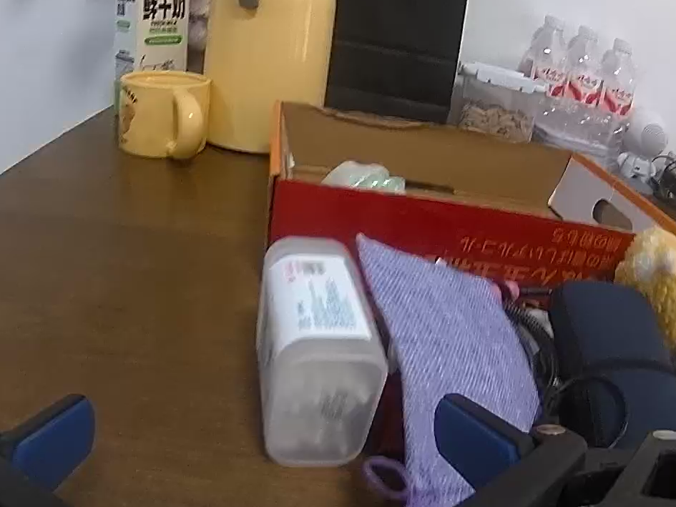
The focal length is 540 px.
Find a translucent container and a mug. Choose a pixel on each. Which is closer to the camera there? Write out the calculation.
Translucent container: at (322, 365), depth ≈ 18.4 cm
Mug: at (163, 106), depth ≈ 49.9 cm
Depths: 18.4 < 49.9
Answer: translucent container
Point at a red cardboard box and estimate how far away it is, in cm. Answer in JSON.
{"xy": [501, 229], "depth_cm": 30.5}
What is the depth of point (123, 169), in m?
0.492
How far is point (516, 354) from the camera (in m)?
0.238
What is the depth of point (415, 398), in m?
0.187
